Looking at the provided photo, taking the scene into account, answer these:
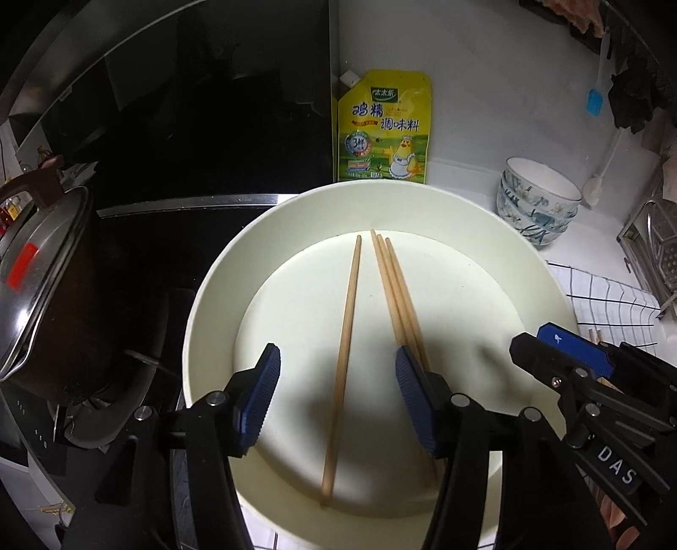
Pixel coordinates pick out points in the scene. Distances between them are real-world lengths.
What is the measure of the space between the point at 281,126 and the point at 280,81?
57 mm

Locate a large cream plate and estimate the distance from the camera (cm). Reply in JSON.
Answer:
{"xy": [499, 236], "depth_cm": 20.9}

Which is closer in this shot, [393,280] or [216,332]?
[216,332]

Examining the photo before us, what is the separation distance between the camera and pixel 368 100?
0.881ft

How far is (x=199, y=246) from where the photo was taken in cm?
29.4

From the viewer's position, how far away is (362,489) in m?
0.134

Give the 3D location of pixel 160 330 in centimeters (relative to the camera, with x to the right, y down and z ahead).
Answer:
(-14.8, 3.9, 17.8)

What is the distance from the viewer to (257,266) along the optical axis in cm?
21.4

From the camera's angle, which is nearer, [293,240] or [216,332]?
[216,332]

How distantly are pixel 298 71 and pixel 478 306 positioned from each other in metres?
0.293

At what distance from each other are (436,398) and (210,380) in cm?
14.1

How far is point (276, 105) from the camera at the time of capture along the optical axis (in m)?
0.228

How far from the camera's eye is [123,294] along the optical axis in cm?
16.5

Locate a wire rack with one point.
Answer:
(652, 253)

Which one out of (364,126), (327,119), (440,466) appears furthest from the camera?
(364,126)

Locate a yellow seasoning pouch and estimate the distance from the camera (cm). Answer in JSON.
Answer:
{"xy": [383, 126], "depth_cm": 29.3}

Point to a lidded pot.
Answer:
(38, 279)

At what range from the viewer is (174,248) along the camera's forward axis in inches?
11.57

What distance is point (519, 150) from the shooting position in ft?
0.946

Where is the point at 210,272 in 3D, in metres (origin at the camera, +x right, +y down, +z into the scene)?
(-0.090, -0.008, 0.167)

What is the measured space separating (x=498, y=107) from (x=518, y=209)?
15.5cm
